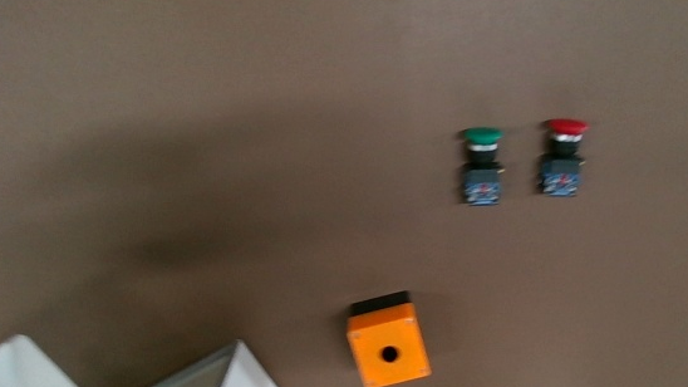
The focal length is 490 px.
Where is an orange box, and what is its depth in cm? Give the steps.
Position in the image: (386, 338)
Opposite edges: (374, 298), (396, 382)
Span in the image = √((396 - 374)² + (382 - 298)²) = 87 px
Physical span ≈ 9.8 cm
Distance from the camera = focal length · physical span / span in the image = 490 · 9.8 / 87 = 55.2 cm
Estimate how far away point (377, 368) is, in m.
0.538
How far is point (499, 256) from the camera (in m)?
0.569
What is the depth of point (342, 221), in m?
0.547
